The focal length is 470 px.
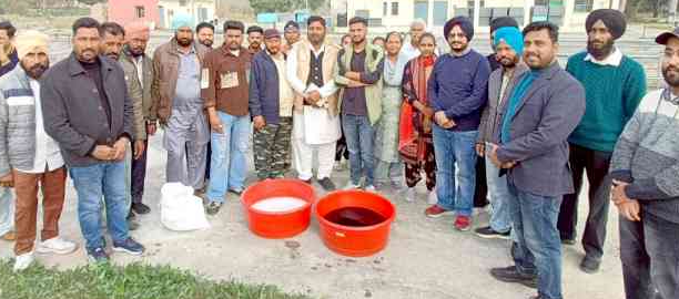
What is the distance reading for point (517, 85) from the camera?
2.92m

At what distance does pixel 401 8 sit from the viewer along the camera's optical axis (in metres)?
33.8

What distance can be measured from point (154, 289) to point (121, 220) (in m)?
0.89

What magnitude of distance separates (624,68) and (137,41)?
149 inches

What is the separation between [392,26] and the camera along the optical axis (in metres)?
34.1

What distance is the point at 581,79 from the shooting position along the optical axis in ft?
11.1

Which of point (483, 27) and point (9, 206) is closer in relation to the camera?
point (9, 206)

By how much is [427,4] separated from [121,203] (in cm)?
3255

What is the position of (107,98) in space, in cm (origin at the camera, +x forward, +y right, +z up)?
(321, -162, 36)

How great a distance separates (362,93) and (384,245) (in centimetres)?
156

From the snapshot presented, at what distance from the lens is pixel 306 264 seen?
3.53 metres

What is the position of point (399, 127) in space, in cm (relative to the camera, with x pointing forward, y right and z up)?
(464, 60, 22)

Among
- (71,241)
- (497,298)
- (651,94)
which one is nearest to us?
(651,94)

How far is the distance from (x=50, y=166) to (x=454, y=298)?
2984 mm

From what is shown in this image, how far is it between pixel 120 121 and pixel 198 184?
1516 millimetres

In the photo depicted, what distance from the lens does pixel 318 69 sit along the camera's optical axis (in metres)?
4.69

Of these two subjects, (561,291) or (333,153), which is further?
(333,153)

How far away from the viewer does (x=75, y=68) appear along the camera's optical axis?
3010mm

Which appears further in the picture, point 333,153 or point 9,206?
point 333,153

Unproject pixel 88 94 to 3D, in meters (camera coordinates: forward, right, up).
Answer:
(3.06, -1.68, 0.37)

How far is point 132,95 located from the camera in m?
3.90

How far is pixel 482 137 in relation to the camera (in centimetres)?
375

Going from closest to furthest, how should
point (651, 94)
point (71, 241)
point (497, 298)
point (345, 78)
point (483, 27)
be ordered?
point (651, 94) < point (497, 298) < point (71, 241) < point (345, 78) < point (483, 27)
